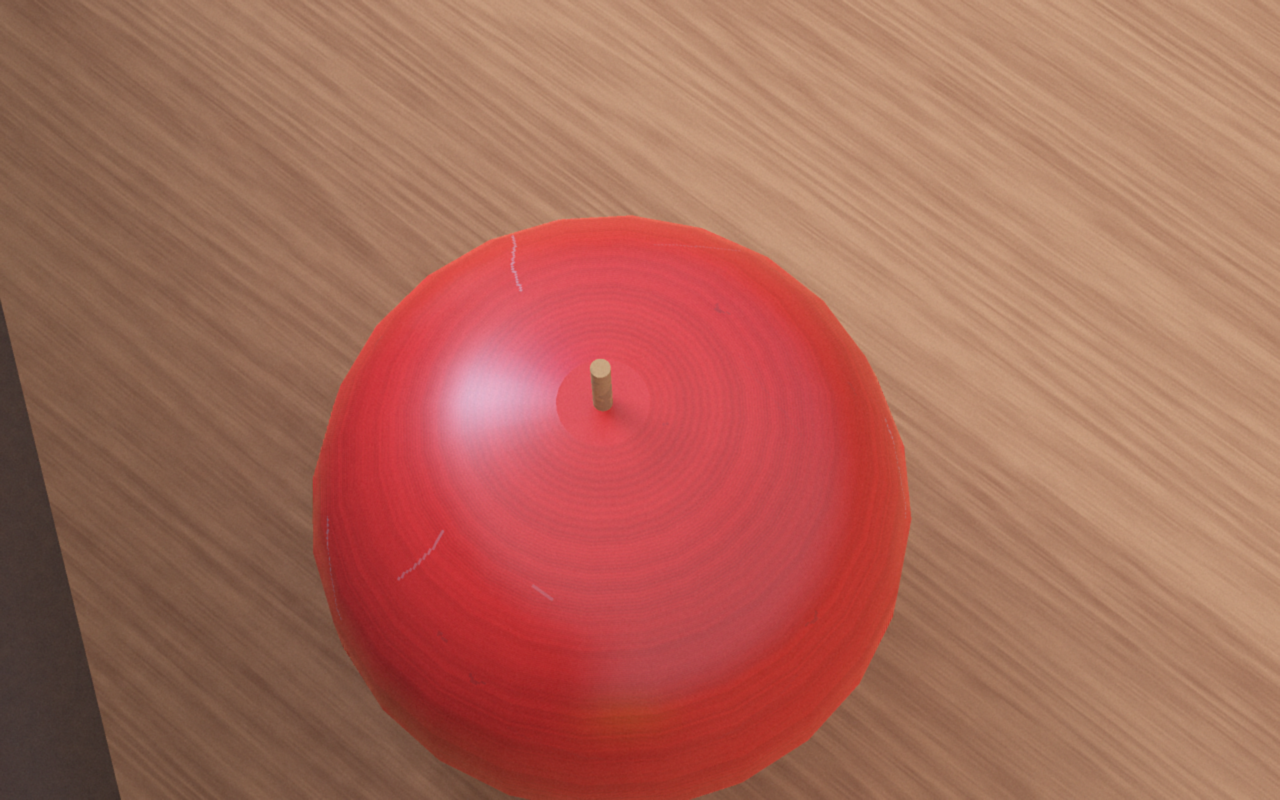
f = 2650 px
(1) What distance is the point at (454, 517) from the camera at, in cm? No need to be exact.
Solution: 33 cm.
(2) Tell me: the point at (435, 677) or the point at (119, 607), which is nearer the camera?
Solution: The point at (435, 677).
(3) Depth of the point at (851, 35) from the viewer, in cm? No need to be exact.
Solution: 44 cm.
